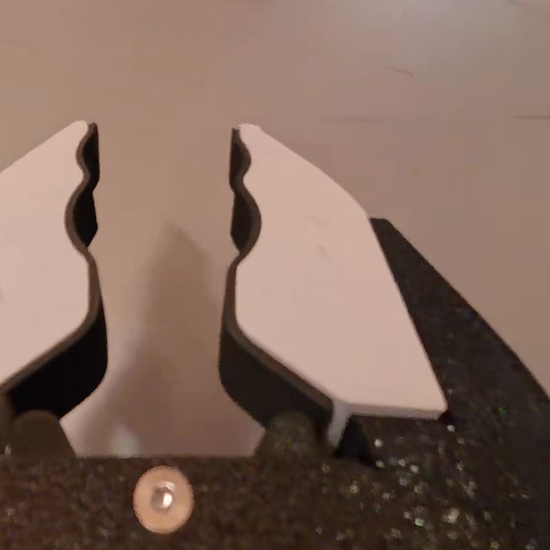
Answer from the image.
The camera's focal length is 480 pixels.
which farther pixel <455, 158> or pixel <377, 288>: Pixel <455, 158>
which farther pixel <159, 327> or pixel <63, 345>: Pixel <159, 327>
which farther pixel <7, 440> or pixel <294, 85>: Pixel <294, 85>
depth of pixel <530, 300>: 20.1 cm
distance pixel <7, 440> to pixel <530, 300>: 18.5 cm
dist pixel <455, 158> to pixel <63, 345>: 19.5 cm
